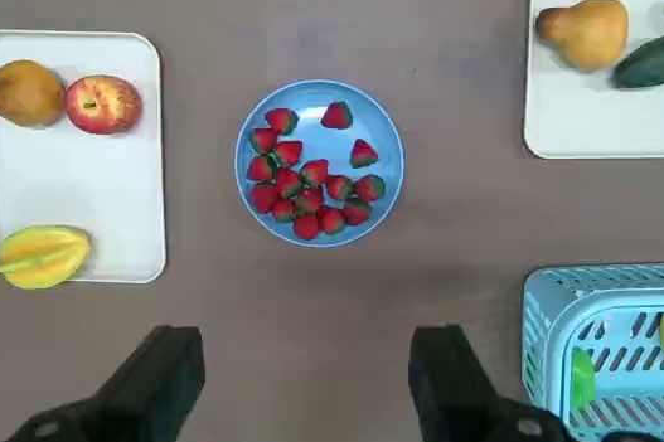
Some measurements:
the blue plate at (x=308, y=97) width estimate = 19.9 centimetres
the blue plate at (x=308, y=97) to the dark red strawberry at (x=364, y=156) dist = 9.6 centimetres
